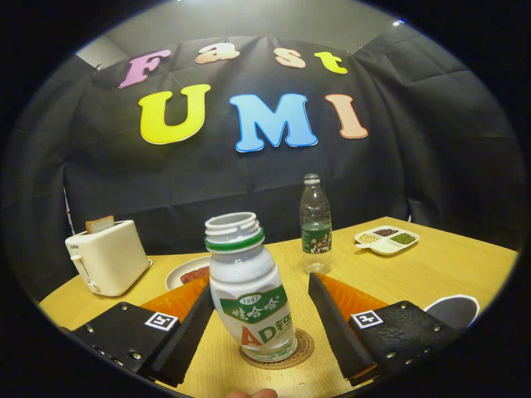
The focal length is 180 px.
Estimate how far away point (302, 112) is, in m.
0.663
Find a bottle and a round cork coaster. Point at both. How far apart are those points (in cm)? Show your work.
Bottle: at (316, 220), depth ≈ 31.1 cm
Round cork coaster: at (303, 338), depth ≈ 15.8 cm
Gap across the image ≈ 16.0 cm
Depth gap = 31.1 - 15.8 = 15.3 cm
Distance = sqrt(gap across the image^2 + depth gap^2) = sqrt(16.0^2 + 15.3^2) = 22.1 cm
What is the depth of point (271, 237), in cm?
69.2
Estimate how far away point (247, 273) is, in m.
0.100
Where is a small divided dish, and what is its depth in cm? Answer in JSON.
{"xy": [385, 246], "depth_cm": 38.2}
